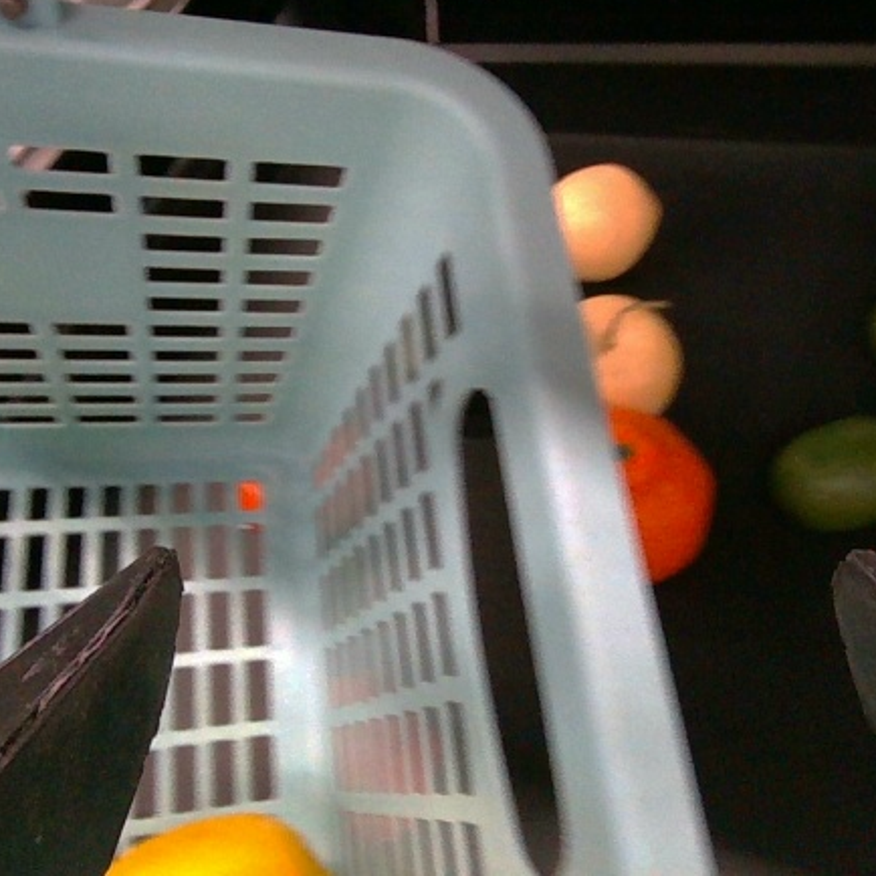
I wonder which is closer to the gripper fingertips, the pale blue slotted plastic basket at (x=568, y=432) or the loose orange fruit. -> The pale blue slotted plastic basket
